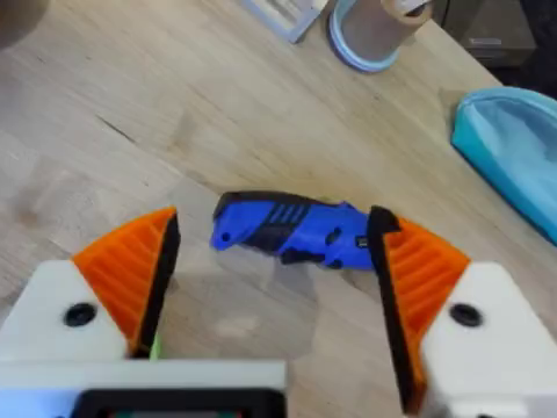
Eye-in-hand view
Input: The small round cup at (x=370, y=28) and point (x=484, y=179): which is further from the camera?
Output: point (x=484, y=179)
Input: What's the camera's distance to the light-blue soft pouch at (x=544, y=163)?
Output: roughly 17.0 inches
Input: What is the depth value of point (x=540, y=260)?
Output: roughly 19.0 inches
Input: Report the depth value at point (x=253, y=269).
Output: roughly 13.1 inches
